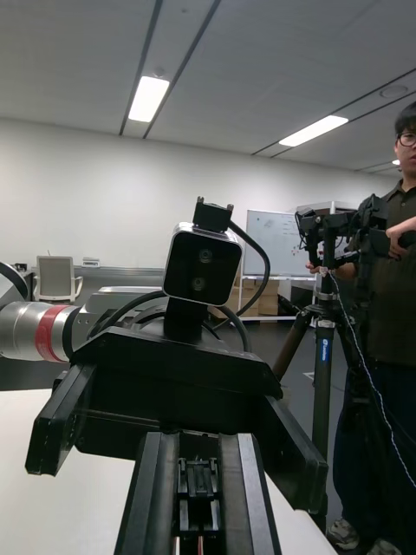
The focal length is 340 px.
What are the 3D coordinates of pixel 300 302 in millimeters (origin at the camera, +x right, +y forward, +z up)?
(1462, 5134, -358)

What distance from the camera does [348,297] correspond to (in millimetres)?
911

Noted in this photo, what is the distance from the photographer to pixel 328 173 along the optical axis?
6116 mm

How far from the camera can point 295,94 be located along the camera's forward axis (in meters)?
3.532

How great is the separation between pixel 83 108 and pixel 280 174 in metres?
3.268

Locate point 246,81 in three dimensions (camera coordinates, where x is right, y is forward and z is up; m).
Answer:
(0.427, 3.334, 1.939)

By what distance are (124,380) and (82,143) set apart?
17.033 ft

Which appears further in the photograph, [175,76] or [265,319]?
[265,319]

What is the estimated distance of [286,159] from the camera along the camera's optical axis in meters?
5.839

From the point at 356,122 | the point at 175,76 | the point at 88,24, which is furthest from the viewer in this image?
the point at 356,122

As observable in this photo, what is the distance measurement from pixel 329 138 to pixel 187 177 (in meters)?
2.117

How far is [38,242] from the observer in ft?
14.838

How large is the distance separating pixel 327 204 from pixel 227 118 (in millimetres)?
2575

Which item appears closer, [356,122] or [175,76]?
[175,76]

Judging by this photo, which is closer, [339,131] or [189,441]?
[189,441]

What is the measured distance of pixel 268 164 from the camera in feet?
18.836

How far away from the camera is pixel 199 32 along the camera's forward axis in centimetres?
260.1

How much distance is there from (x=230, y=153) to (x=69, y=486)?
18.132 feet

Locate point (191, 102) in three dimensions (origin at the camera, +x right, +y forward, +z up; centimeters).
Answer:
(-13.7, 384.1, 199.3)

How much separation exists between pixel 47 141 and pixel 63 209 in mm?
931

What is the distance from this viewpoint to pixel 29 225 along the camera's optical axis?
448.7 centimetres

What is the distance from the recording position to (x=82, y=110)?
4132mm

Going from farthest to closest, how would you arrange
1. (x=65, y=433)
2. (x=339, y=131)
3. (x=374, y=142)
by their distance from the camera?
1. (x=374, y=142)
2. (x=339, y=131)
3. (x=65, y=433)
